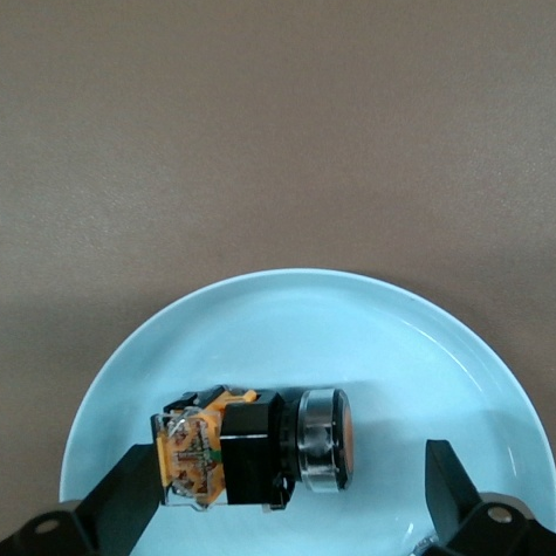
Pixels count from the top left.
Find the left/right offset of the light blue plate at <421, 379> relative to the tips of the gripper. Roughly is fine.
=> For the light blue plate at <421, 379>: 5 cm right.
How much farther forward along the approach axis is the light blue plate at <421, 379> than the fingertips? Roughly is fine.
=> 1 cm more.
